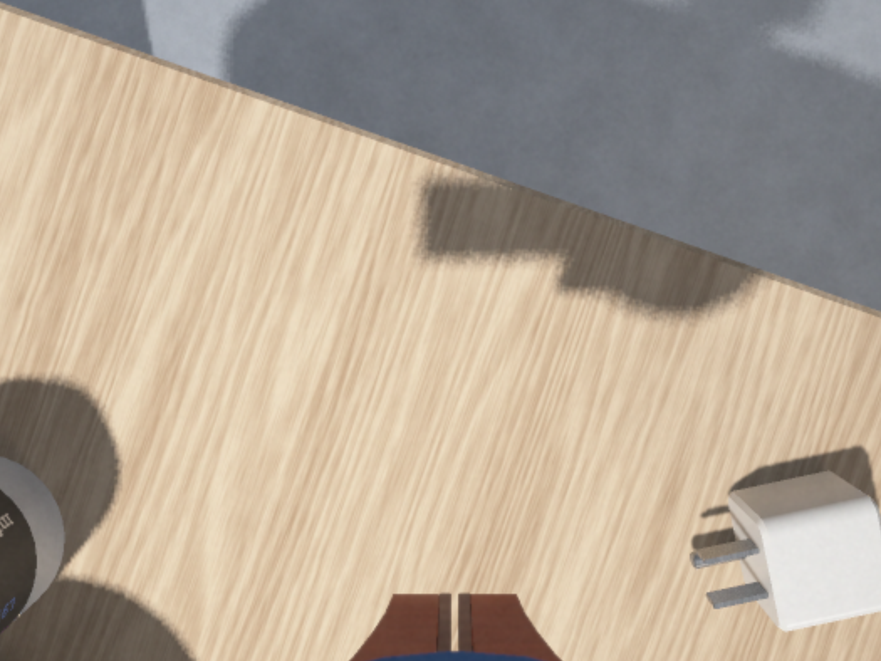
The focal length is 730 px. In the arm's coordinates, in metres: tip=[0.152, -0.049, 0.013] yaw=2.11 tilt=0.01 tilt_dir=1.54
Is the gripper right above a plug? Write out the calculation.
Plug: pixel (804, 552)
Where the gripper would land: (451, 409)
Offset right in the picture ≈ 0.094 m
Offset up in the picture ≈ -0.033 m
Picture right, in the arm's axes = (cos(yaw), sin(yaw)) = (cos(2.11), sin(2.11)) = (-0.513, 0.858)
Picture up, in the arm's axes = (-sin(yaw), cos(yaw)) = (-0.858, -0.513)
Move = offset right × picture right + offset up × picture up = 0.094 × (-0.513, 0.858) + (-0.033) × (-0.858, -0.513) = (-0.020, 0.098) m
Target = tip + move = (0.152, -0.049) + (-0.020, 0.098) = (0.132, 0.049) m
Distance to move = √((-0.020)² + 0.098²) = 0.100 m
Lined up (within 0.02 m)? 0.100 ≥ 0.02, so no
